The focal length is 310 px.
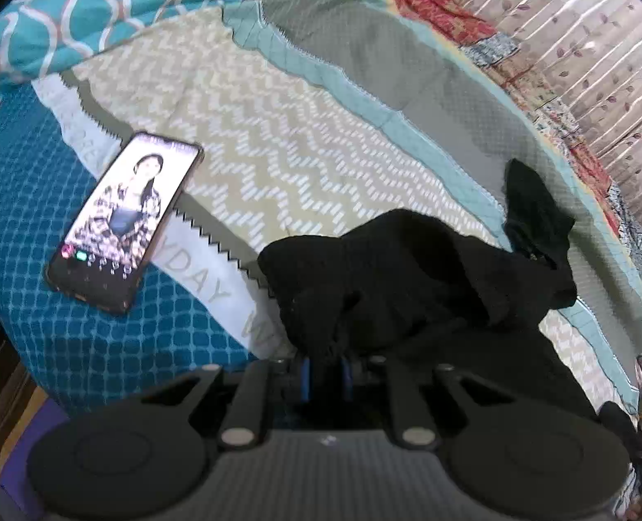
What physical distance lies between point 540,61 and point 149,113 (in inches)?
53.30

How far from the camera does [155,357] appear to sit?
16.0cm

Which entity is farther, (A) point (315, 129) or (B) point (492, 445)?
(A) point (315, 129)

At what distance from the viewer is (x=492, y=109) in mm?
501

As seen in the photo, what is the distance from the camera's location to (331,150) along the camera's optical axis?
32.8 cm

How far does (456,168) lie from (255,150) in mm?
327

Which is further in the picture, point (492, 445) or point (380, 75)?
point (380, 75)

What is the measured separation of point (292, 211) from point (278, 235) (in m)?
0.030

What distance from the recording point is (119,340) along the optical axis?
6.21 inches

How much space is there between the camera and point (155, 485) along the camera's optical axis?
0.039m

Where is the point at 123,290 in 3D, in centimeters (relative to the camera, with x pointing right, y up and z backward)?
(-13.1, -1.8, -17.2)

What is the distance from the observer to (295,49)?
46.0 centimetres

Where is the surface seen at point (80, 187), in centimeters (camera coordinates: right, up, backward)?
(-20.2, 6.4, -19.4)

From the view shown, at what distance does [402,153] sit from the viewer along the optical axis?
1.294 ft

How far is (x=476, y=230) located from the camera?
38.6 cm

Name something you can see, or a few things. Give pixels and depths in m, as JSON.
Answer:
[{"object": "bedspread", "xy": [279, 164], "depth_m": 0.284}]

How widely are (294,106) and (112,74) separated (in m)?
0.254
